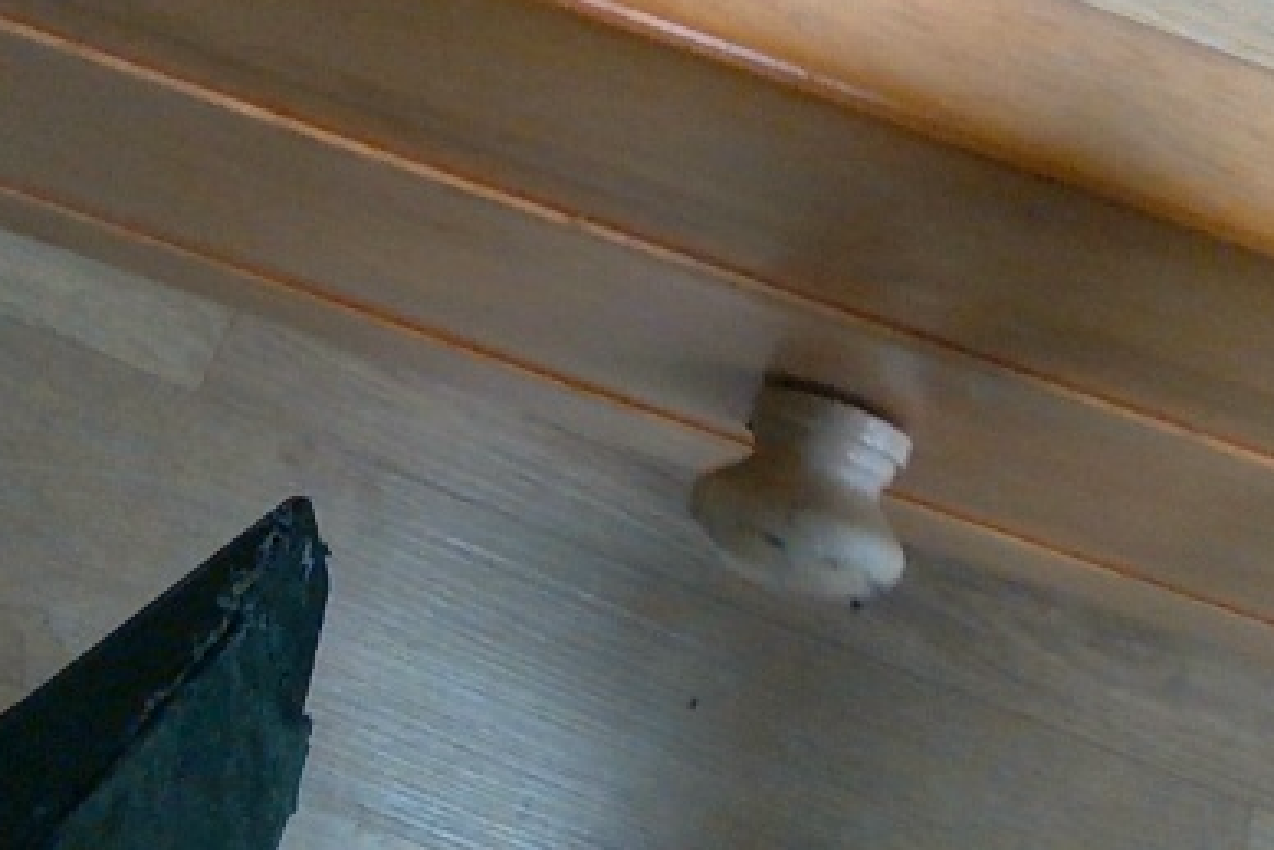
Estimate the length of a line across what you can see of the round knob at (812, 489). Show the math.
Physical size ≈ 2.1 cm
Edge pixels: (778, 585), (845, 400)
Size in pixels = √((845 - 778)² + (585 - 400)²) = 197 px
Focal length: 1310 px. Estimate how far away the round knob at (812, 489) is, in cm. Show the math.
Distance = focal length · physical size / size in pixels = 1310 · 2.1 / 197 = 14.0 cm
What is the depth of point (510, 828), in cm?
43.8
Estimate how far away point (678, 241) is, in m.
0.119
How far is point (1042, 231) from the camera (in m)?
0.094
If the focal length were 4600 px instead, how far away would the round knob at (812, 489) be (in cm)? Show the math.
Distance = focal length · physical size / size in pixels = 4600 · 2.1 / 197 = 49.0 cm
